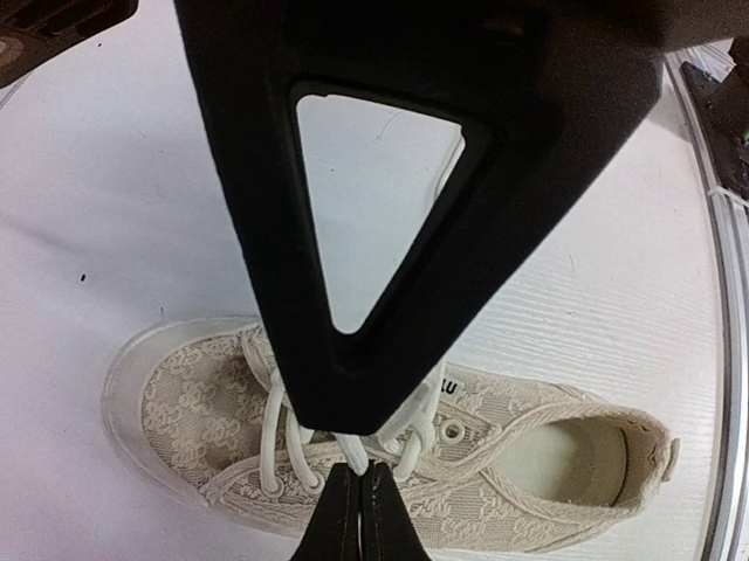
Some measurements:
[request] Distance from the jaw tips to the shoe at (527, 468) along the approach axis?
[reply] roughly 3.3 centimetres
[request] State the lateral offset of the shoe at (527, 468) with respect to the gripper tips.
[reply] 6.8 centimetres right
